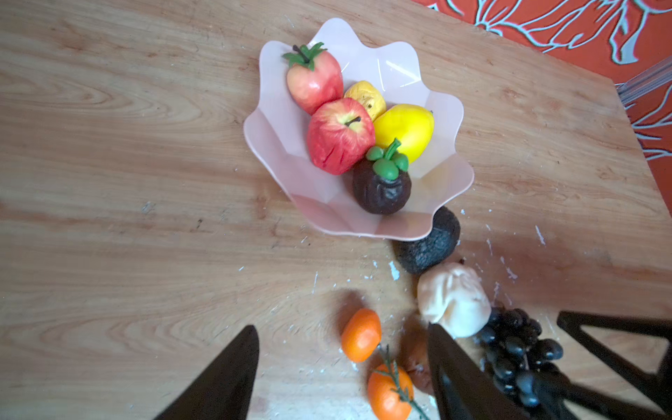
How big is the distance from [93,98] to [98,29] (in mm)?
88

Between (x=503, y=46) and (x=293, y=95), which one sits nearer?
(x=293, y=95)

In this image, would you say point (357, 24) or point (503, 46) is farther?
point (503, 46)

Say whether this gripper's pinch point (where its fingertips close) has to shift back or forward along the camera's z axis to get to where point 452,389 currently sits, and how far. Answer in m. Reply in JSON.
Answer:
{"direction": "back", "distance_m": 0.019}

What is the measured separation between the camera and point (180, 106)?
0.265 meters

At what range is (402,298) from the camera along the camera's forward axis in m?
0.267

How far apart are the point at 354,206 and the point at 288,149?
91mm

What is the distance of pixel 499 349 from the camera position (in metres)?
0.253

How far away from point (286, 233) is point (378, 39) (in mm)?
341

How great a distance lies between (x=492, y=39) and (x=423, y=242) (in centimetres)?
49.4

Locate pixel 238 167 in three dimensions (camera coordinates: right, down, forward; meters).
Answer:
(-0.112, -0.037, 0.261)

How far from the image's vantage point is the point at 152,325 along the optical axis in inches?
7.82

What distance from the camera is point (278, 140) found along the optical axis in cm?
24.3

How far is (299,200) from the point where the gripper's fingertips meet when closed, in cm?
13.5

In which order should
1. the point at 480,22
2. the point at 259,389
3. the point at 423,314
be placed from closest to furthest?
the point at 259,389 → the point at 423,314 → the point at 480,22

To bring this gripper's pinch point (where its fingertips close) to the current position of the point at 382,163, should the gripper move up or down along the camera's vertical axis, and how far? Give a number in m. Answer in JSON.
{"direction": "up", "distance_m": 0.086}

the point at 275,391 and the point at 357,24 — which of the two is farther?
the point at 357,24

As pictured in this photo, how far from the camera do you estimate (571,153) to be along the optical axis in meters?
0.442

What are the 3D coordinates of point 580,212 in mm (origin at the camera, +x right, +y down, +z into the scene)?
(407, 15, 396)

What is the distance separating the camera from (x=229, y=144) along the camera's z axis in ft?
0.875

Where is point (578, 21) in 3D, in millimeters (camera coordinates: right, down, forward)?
(487, -349, 479)

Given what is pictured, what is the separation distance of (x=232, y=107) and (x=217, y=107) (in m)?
0.017

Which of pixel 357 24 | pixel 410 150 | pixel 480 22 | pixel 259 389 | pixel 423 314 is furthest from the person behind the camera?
pixel 480 22

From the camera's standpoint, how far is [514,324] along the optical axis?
253mm

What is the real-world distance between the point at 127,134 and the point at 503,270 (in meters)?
0.468

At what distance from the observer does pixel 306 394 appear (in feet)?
0.699

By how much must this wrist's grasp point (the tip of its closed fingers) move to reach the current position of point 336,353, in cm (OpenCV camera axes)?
(-0.3, 8.8, 13.5)
